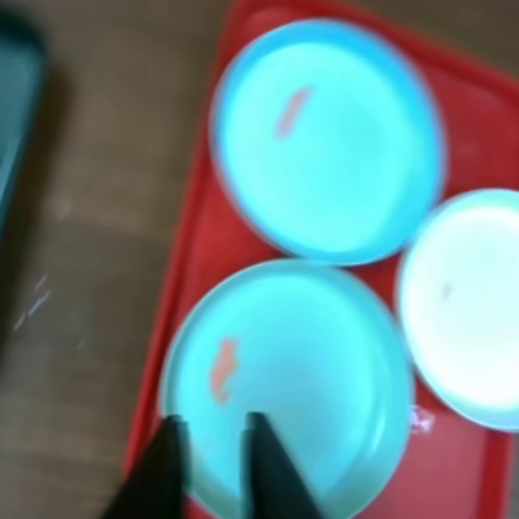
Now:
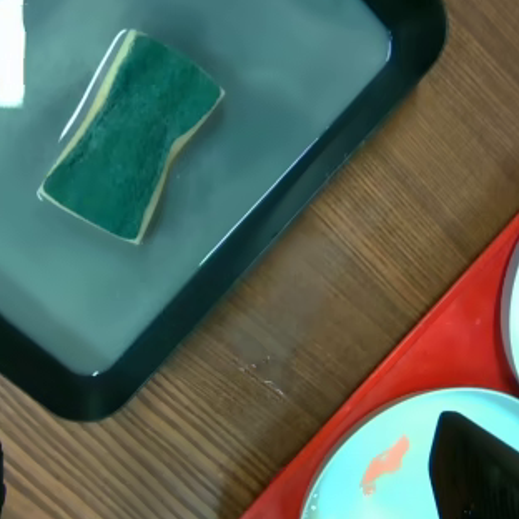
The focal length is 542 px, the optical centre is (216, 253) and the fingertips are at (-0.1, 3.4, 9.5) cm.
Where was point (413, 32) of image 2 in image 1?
[32, 49]
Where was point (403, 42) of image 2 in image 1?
[34, 58]
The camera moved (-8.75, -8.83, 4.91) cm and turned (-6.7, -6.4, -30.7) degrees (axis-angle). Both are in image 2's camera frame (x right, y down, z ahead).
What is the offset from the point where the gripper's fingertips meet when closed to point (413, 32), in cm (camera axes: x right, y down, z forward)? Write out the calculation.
In image 1: (32, 49)
Lens distortion: small
Corrected for the turn = (32, 49) rotated by (6.7, 6.4, 30.7) degrees = (236, -73)
Shift in x = 236 - 413 = -177 px
Pixels from centre = 236 - 216 = 20 px
Depth = (focal length · move right - pixels from centre · move ahead) / shift = (542 · (-8.75) - 20 · 4.91) / (-177) = (-4742.5 - 98.2) / (-177) = -4840.7 / (-177) = 27.3 cm
Right of the camera = (x - centre x) · depth / focal length = (413 - 216) · 27.3 / 542 = 9.9 cm
Down from the camera = (y - centre y) · depth / focal length = (32 - 253) · 27.3 / 542 = -11.1 cm
From the fingertips = (right, down, depth) - fingertips = (9.9, -11.1, 27.3) - (-0.1, 3.4, 9.5) = (10.0, -14.5, 17.8) cm
Is that point where the fingertips would close? no
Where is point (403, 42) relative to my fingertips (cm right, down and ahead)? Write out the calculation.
In image 1: (34, 58)
Lens distortion: small
Corrected for the turn = (34, 58) rotated by (6.7, 6.4, 30.7) degrees = (233, -63)
Shift in x = 233 - 403 = -170 px
Pixels from centre = 233 - 216 = 17 px
Depth = (focal length · move right - pixels from centre · move ahead) / shift = (542 · (-8.75) - 17 · 4.91) / (-170) = (-4742.5 - 83.47) / (-170) = -4825.97 / (-170) = 28.4 cm
Right of the camera = (x - centre x) · depth / focal length = (403 - 216) · 28.4 / 542 = 9.8 cm
Down from the camera = (y - centre y) · depth / focal length = (42 - 253) · 28.4 / 542 = -11.1 cm
From the fingertips = (right, down, depth) - fingertips = (9.8, -11.1, 28.4) - (-0.1, 3.4, 9.5) = (9.9, -14.5, 18.9) cm
Is that point where the fingertips would close? no
